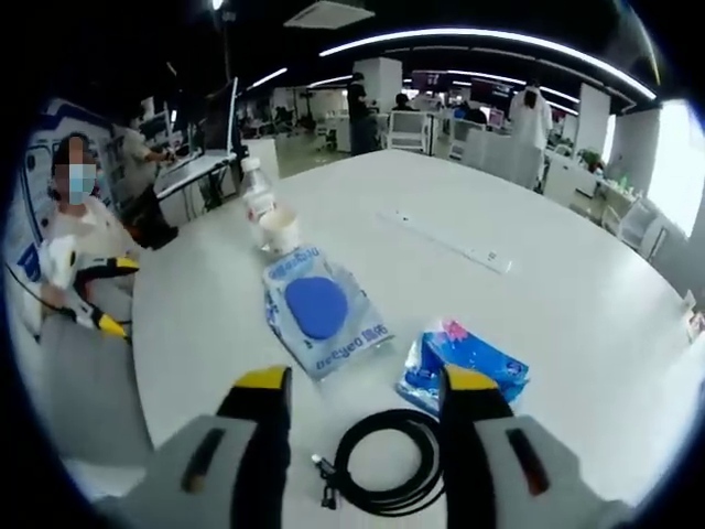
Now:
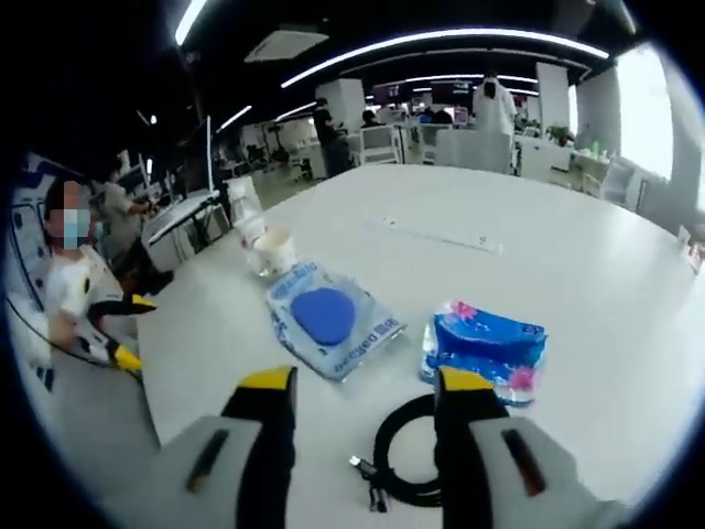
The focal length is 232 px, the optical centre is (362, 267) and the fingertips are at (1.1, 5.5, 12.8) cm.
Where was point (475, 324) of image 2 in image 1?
[462, 349]
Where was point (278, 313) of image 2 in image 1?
[272, 294]
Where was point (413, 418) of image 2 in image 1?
[379, 429]
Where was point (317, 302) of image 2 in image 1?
[312, 291]
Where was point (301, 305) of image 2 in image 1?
[296, 291]
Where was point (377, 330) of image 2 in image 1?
[364, 334]
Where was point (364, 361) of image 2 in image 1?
[345, 364]
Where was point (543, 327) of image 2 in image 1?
[528, 367]
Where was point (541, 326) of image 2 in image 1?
[526, 365]
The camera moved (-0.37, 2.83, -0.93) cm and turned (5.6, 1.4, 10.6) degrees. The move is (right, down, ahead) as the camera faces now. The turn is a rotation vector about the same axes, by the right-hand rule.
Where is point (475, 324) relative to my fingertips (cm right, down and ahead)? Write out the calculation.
In image 1: (462, 349)
Lens distortion: noticeable, but triangulation still works here
Corrected for the turn = (462, 349) rotated by (-5.6, -1.4, -10.6) degrees = (475, 354)
Parallax in y = 354 - 324 = 30 px
Pixels from centre = 354 - 267 = 87 px
Depth = (focal length * move down - pixels from centre * move ahead) / parallax = (232 * 2.83 - 87 * (-0.93)) / 30 = (656.56 - (-80.91)) / 30 = 737.47 / 30 = 24.6 cm
Right of the camera ~ 13.4 cm
Down from the camera ~ 6.7 cm
Offset = (right, down, depth) - fingertips = (13.4, 6.7, 24.6) - (1.1, 5.5, 12.8) = (12.3, 1.2, 11.8) cm
Between the fingers? no
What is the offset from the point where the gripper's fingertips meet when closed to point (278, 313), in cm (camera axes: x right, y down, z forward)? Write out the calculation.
In image 1: (272, 294)
Lens distortion: small
Corrected for the turn = (272, 294) rotated by (-5.6, -1.4, -10.6) degrees = (272, 335)
Parallax in y = 335 - 313 = 22 px
Pixels from centre = 335 - 267 = 68 px
Depth = (focal length * move down - pixels from centre * move ahead) / parallax = (232 * 2.83 - 68 * (-0.93)) / 22 = (656.56 - (-63.24)) / 22 = 719.8 / 22 = 32.7 cm
Right of the camera ~ -12.7 cm
Down from the camera ~ 6.9 cm
Offset = (right, down, depth) - fingertips = (-12.7, 6.9, 32.7) - (1.1, 5.5, 12.8) = (-13.8, 1.4, 19.9) cm
Between the fingers? no
